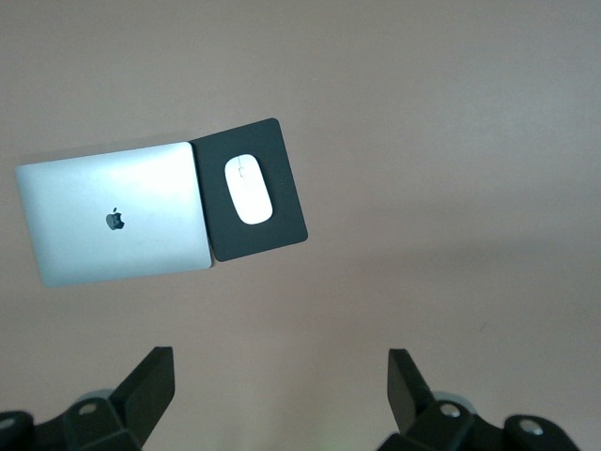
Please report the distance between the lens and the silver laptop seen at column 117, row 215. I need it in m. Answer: Around 0.605 m.
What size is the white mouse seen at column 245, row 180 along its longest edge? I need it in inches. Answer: Around 4.5 in.
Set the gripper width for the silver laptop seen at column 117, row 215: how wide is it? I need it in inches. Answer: Around 8.2 in.
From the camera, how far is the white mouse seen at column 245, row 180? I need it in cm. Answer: Around 58.5 cm.
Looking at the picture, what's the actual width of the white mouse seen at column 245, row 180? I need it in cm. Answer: Around 5.6 cm.
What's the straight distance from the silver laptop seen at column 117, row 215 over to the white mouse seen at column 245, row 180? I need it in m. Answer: Around 0.225 m.
